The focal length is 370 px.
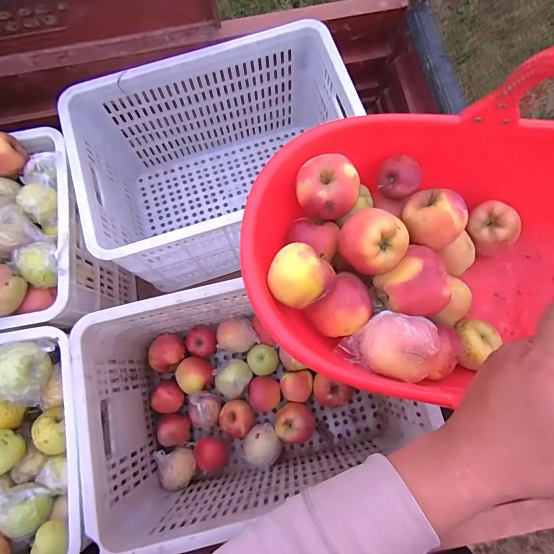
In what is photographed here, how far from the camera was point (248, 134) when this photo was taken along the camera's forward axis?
0.93 meters

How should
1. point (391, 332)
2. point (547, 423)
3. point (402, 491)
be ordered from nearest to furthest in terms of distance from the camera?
1. point (547, 423)
2. point (402, 491)
3. point (391, 332)

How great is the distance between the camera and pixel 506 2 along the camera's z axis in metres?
1.53

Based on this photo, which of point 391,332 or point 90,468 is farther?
point 90,468

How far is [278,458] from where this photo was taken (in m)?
0.76

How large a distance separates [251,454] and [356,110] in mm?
685

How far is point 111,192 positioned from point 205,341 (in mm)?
363

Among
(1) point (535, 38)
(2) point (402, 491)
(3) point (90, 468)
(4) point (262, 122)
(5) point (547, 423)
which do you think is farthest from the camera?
(1) point (535, 38)

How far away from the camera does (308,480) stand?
1.980 feet

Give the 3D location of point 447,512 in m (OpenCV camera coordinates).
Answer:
(0.107, 0.148, 0.230)

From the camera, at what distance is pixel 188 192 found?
3.055 feet

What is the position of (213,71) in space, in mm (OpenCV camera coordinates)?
(-124, -404, 720)

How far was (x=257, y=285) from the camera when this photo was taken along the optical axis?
392mm

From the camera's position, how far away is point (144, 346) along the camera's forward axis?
0.79 m

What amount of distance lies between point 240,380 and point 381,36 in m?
0.82

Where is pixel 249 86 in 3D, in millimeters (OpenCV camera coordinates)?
(-59, -408, 782)

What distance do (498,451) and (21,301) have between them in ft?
2.14

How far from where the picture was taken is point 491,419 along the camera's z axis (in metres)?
0.23

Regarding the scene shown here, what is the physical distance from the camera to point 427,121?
43.5 centimetres

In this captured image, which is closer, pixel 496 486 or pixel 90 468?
pixel 496 486

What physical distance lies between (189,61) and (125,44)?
12.9 cm

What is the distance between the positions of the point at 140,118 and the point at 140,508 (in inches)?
29.56

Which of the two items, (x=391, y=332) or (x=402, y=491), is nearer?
(x=402, y=491)
